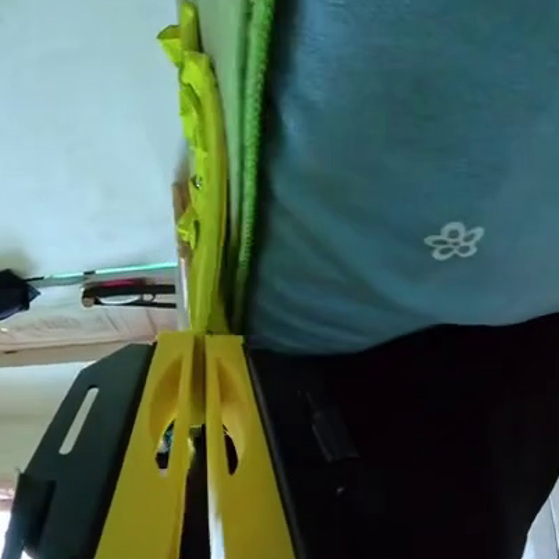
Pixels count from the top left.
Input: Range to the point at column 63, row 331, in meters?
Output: Depth: 3.225 meters.
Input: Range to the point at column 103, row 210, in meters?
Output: Depth: 2.127 meters.
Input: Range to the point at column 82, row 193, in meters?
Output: Depth: 1.985 meters.
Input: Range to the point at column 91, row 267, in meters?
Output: Depth: 2.493 meters.
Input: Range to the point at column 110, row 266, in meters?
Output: Depth: 2.523 meters.
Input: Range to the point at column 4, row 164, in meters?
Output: Depth: 1.682 meters.
